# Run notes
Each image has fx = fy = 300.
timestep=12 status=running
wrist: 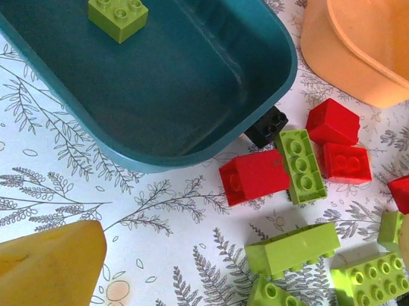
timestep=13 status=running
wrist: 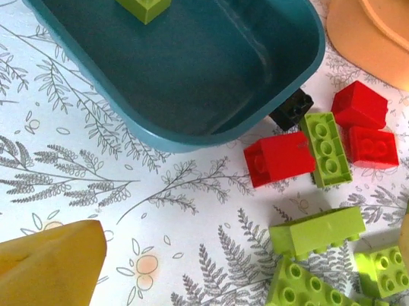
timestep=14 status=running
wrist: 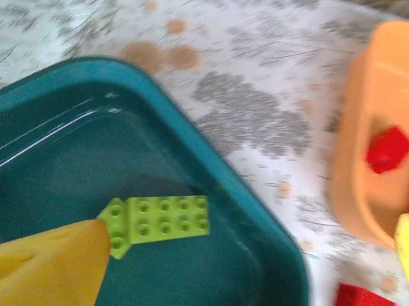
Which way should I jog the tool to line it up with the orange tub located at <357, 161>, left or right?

right

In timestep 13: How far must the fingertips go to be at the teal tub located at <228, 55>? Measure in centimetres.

19.0 centimeters

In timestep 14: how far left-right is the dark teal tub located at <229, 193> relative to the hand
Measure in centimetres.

left 1.5 centimeters

